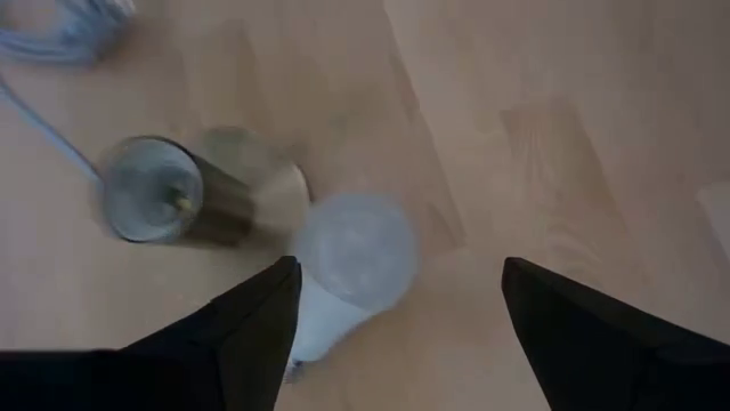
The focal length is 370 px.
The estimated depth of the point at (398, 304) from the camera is 20.1 cm.
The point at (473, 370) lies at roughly 19.3 cm from the camera.
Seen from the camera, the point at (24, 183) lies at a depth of 22.4 cm.
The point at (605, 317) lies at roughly 6.9 cm from the camera.
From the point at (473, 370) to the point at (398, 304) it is 5.2 cm.
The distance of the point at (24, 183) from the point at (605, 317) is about 30.1 cm.
